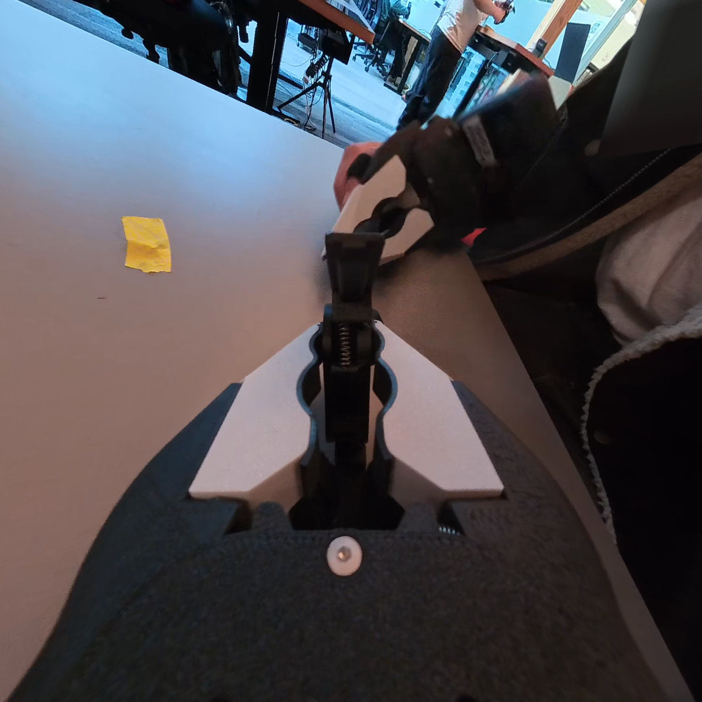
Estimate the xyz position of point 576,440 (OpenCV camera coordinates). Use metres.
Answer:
(0.238, 0.095, 0.311)

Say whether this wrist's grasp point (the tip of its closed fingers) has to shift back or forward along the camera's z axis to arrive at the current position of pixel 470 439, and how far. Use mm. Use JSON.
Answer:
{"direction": "back", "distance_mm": 77}

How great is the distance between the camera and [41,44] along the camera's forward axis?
11.63 inches

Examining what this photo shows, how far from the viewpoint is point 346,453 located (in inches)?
5.80

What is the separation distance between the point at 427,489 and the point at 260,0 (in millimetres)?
1621

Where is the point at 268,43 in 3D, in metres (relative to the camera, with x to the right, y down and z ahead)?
(-0.310, -1.161, 1.111)

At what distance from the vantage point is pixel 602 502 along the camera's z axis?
0.840 feet

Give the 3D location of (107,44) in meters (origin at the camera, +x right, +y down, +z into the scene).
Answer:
(-0.290, -0.365, 0.350)

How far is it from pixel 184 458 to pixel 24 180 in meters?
0.257

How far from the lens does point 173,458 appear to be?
70 mm

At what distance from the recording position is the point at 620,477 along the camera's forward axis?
272 mm

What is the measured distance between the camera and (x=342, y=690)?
3.7cm

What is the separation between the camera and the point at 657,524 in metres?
0.240

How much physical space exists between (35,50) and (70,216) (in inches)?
9.99

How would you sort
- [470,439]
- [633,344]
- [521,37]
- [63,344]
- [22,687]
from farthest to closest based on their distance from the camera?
[521,37], [633,344], [63,344], [470,439], [22,687]

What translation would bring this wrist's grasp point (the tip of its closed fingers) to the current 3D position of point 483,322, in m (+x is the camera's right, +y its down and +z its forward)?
(0.149, -0.018, 0.177)

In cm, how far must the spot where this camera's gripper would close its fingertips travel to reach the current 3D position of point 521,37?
485.0

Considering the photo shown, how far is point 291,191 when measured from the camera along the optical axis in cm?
32.7

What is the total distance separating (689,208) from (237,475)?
16.85 inches

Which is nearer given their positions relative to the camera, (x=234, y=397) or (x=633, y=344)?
(x=234, y=397)

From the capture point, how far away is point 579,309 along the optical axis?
1.371ft

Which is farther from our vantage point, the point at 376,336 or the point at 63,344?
the point at 63,344

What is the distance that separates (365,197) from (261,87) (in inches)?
55.73

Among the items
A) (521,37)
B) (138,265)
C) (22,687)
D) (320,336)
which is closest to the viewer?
(22,687)

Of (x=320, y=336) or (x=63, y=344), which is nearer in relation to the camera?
(x=320, y=336)

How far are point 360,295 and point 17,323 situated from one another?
171 mm

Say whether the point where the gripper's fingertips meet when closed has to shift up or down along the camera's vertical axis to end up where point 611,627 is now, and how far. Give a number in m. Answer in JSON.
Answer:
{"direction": "down", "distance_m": 0.057}
